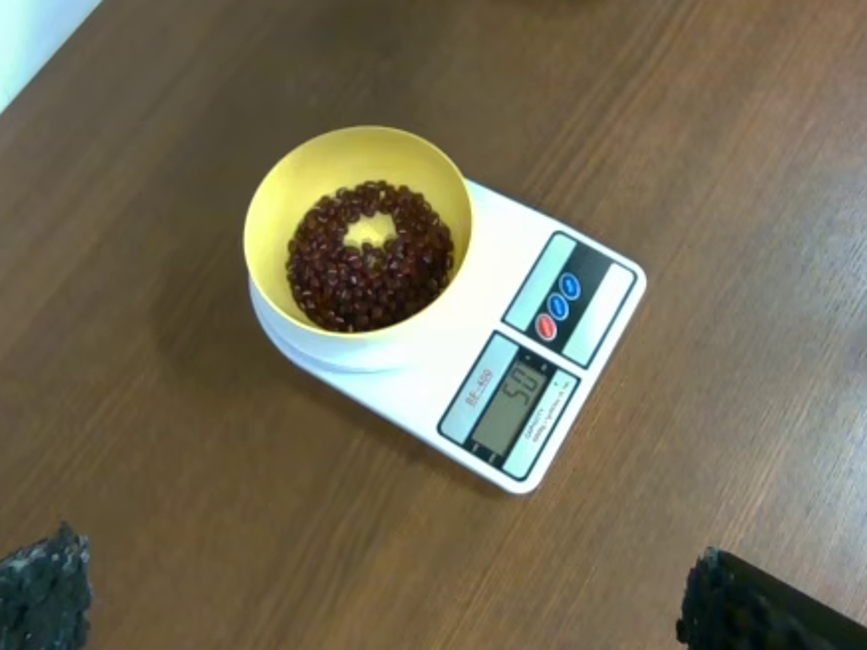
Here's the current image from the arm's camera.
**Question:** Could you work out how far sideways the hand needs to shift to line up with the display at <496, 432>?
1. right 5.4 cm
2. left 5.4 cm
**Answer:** 1. right 5.4 cm

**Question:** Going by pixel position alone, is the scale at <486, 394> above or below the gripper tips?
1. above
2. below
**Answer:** 1. above

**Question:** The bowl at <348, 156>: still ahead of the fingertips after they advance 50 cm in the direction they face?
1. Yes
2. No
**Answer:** 2. No

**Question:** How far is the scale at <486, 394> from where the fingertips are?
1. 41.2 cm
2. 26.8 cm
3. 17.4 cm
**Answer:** 2. 26.8 cm

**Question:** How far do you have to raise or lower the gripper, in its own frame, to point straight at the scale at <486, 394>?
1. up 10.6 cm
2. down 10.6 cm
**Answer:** 2. down 10.6 cm

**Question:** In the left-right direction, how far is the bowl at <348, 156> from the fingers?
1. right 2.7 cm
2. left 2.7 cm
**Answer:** 2. left 2.7 cm

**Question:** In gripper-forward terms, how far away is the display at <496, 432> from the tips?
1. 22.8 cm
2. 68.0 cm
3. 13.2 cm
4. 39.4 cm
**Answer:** 1. 22.8 cm

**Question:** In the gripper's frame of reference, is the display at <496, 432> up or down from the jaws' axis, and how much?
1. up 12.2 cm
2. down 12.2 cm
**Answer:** 2. down 12.2 cm

